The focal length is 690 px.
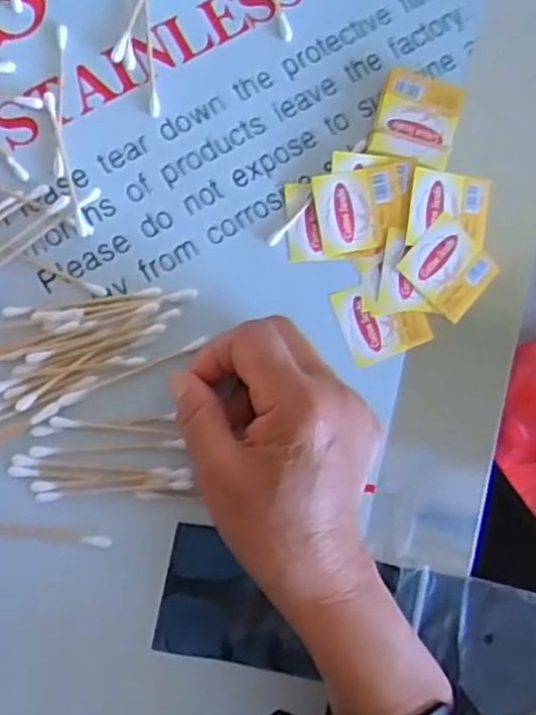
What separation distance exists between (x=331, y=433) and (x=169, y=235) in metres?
0.131

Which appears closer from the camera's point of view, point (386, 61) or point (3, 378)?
point (3, 378)

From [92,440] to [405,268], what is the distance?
0.175 meters

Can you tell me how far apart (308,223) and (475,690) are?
241 millimetres

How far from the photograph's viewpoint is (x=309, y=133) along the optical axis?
1.150ft

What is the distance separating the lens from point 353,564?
0.961 feet

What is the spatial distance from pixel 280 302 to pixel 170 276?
2.18 inches

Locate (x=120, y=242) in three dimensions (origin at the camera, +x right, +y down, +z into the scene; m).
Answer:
(-0.071, -0.055, 0.334)

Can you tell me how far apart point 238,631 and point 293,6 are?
0.311 m

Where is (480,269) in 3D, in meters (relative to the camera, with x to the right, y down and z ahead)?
(0.109, -0.045, 0.355)

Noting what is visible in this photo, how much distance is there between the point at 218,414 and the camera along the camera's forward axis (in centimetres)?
29.8

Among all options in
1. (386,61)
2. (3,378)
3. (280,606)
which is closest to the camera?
(280,606)

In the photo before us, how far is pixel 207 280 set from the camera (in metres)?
0.340

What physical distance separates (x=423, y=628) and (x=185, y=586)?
0.117 m

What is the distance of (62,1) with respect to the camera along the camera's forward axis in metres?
0.334

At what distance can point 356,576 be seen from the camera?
29.2 cm

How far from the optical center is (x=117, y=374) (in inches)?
12.83

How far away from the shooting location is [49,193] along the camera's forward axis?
0.329 metres

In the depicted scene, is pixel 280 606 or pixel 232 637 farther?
pixel 232 637

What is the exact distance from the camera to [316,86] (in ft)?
1.156

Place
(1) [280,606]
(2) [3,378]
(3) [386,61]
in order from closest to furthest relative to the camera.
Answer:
(1) [280,606] < (2) [3,378] < (3) [386,61]

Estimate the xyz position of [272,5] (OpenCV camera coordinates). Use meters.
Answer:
(0.002, -0.178, 0.350)

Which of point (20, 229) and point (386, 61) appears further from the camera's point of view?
point (386, 61)
